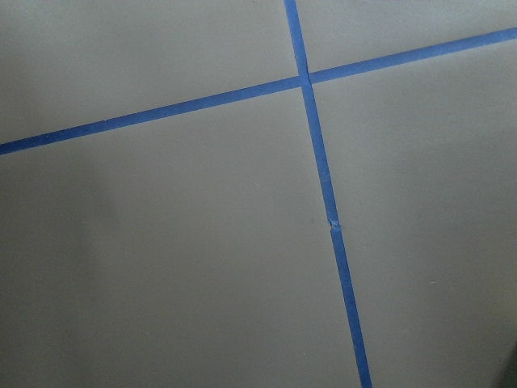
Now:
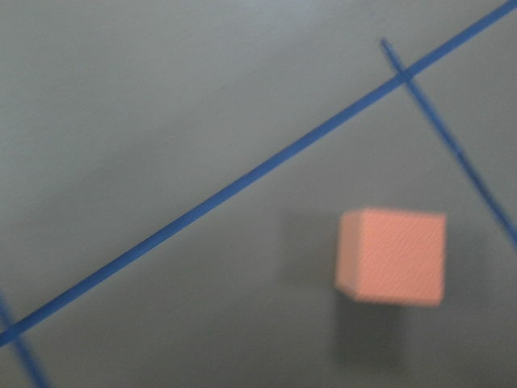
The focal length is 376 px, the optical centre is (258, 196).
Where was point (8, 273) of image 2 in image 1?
[310, 27]
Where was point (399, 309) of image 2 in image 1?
out of view
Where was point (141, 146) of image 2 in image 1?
out of view
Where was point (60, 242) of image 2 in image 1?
[366, 17]
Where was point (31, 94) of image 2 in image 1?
out of view
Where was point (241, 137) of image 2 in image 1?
out of view
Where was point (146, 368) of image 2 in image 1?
[401, 157]
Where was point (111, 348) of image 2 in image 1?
[377, 128]
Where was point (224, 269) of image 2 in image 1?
[504, 98]
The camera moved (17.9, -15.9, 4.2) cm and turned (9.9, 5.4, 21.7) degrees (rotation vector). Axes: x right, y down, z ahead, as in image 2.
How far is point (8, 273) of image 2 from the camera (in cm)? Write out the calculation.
In image 1: (310, 27)
Lens distortion: small
Without the rotation = (310, 27) rotated by (-9.9, -5.4, -21.7) degrees = (223, 99)
Disparity in x = 223 - 8 = 215 px
Pixels from centre = 223 - 258 = -35 px
Depth = (focal length * move right - pixels from centre * move ahead) / disparity = (376 * 17.9 - (-35) * 4.2) / 215 = (6730.4 - (-147)) / 215 = 6877.4 / 215 = 32.0 cm
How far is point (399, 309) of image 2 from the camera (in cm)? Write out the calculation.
In image 1: out of view, so can't triangulate
Estimated depth: about 32.2 cm
